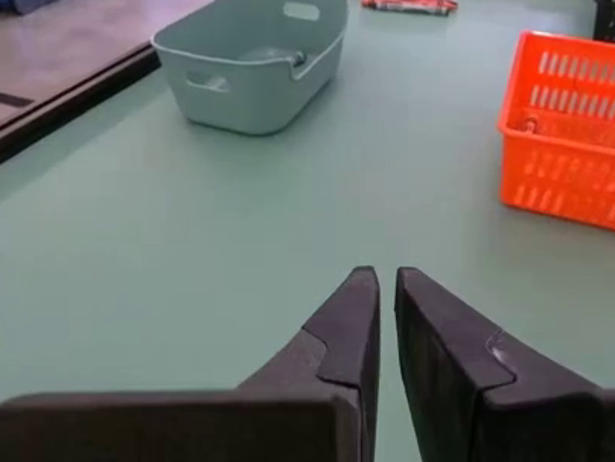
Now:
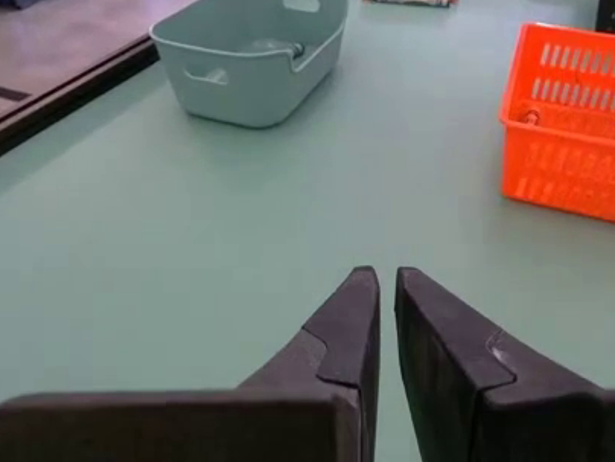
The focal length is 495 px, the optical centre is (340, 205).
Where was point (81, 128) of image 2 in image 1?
[82, 135]
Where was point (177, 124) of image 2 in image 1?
[178, 130]
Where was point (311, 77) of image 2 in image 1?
[311, 84]
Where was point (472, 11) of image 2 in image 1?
[471, 19]
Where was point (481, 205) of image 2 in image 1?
[480, 212]
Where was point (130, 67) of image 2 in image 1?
[131, 74]
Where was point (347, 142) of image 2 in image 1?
[347, 149]
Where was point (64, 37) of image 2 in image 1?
[65, 43]
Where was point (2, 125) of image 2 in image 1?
[5, 131]
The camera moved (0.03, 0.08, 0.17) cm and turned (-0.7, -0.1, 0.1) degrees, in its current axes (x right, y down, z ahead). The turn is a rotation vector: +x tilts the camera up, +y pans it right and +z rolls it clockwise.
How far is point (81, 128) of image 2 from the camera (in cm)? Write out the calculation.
Match in image 1: (82, 135)
Lens distortion: small
With the camera's turn undone = (82, 135) rotated by (0.7, 0.1, -0.1) degrees = (83, 129)
Shift in x = 83 - 81 = 2 px, too small to triangulate
Estimated depth ≈ 37.4 cm
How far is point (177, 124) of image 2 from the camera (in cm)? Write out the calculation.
Match in image 1: (178, 130)
Lens distortion: small
With the camera's turn undone = (178, 130) rotated by (0.7, 0.1, -0.1) degrees = (179, 124)
Shift in x = 179 - 177 = 2 px, too small to triangulate
Estimated depth ≈ 37.9 cm
